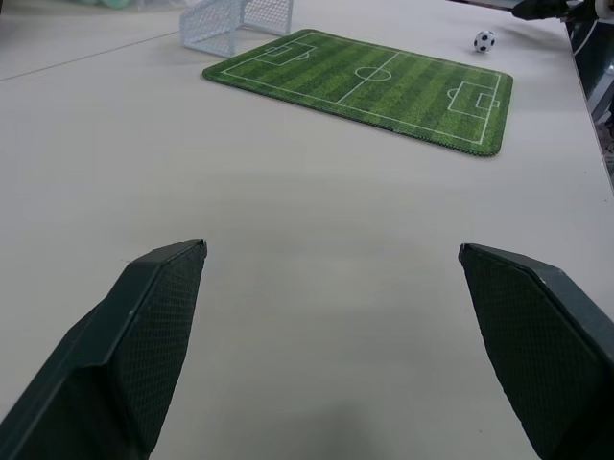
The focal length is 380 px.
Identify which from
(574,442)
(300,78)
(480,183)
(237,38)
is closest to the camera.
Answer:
(574,442)

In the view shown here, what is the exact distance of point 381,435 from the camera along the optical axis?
0.102 metres

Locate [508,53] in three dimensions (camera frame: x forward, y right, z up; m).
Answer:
(0.425, 0.231, 0.204)

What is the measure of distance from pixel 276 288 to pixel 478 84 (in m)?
0.297

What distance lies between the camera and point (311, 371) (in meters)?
0.113

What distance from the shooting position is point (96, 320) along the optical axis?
61mm

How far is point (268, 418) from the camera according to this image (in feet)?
0.323

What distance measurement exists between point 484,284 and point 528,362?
0.022 meters

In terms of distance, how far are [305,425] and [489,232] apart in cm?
12.7

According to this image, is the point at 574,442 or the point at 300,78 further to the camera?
the point at 300,78

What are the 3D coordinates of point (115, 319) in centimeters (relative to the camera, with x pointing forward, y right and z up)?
(6.2, -3.1, -1.4)

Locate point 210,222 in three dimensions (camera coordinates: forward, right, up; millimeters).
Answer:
(165, -42, 4)

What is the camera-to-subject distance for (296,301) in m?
0.133

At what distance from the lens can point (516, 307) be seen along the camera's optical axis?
7.5cm

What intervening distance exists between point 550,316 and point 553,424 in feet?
0.061

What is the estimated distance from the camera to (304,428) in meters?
0.101

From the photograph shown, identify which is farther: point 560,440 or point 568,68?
point 568,68

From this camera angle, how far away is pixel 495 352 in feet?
0.273

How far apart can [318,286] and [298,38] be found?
0.341 metres

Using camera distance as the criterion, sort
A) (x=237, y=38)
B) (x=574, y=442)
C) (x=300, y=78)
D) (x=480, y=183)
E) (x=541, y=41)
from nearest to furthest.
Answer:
(x=574, y=442), (x=480, y=183), (x=300, y=78), (x=237, y=38), (x=541, y=41)

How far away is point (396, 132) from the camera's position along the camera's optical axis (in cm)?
25.0

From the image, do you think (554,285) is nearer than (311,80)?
Yes

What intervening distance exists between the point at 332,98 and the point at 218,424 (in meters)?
0.246
